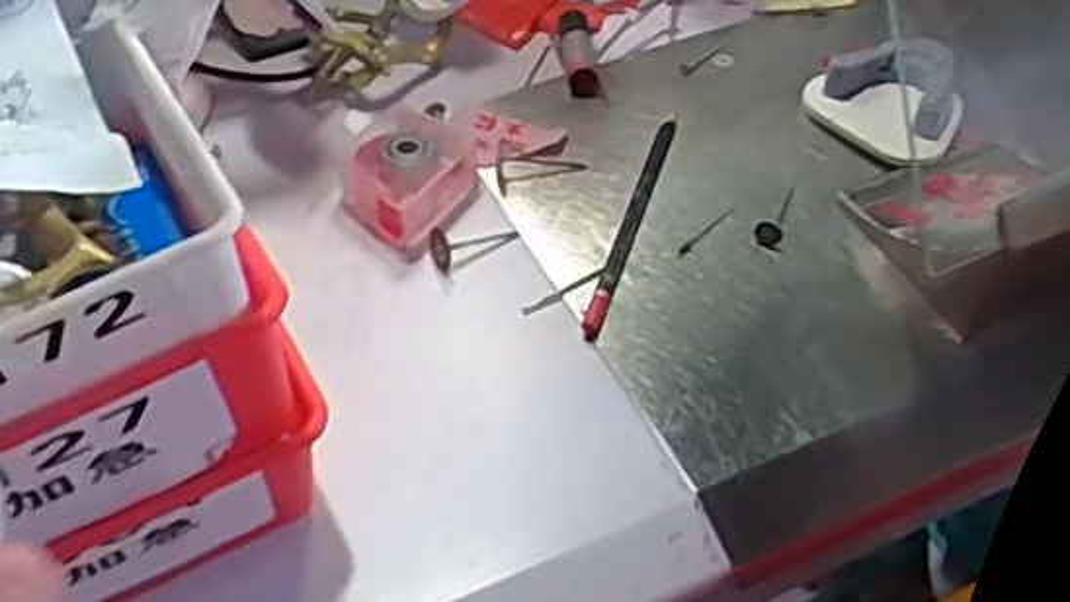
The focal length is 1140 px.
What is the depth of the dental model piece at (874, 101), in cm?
59.5
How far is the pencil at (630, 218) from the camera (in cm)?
55.9
